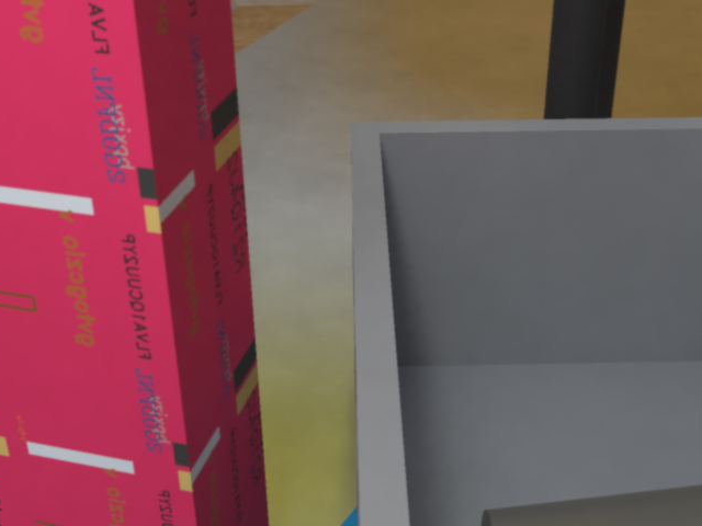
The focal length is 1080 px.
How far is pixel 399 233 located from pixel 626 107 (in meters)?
0.36

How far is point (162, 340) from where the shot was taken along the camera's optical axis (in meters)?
0.28

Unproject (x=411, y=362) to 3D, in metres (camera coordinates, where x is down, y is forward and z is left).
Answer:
(0.045, 0.493, -0.028)

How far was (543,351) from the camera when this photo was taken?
491mm

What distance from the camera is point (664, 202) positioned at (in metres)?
0.45

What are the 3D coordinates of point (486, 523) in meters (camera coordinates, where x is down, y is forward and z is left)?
(0.083, 0.342, -0.043)

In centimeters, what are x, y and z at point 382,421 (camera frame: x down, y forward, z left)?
(4.1, 27.9, -0.8)

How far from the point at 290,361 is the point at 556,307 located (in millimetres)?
126

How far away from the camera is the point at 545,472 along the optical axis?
432 mm

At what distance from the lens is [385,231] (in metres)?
0.36

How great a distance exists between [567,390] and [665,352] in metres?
0.05

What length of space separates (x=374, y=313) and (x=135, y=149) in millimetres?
101

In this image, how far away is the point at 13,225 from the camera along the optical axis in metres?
0.27

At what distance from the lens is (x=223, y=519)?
32.9 centimetres

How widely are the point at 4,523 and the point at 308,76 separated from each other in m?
0.54

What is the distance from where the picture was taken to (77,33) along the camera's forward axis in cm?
23.7

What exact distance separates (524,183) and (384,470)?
0.21 m

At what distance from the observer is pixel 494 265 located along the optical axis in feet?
1.53
